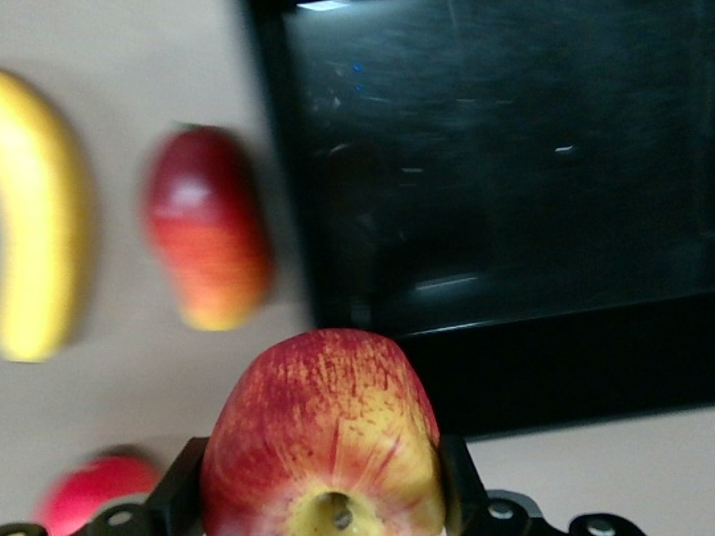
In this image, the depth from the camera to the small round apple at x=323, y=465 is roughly one hundred thirty millimetres.
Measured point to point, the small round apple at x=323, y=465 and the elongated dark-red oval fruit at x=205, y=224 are one hundred sixty-nine millimetres apart.
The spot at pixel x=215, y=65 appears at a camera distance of two hundred ninety millimetres.
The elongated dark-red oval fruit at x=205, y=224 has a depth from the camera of two hundred sixty-six millimetres.
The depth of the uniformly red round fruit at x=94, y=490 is three hundred forty-eight millimetres.
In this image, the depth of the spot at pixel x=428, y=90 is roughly two hundred ninety-four millimetres.
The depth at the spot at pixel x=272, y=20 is two hundred seventy-nine millimetres.
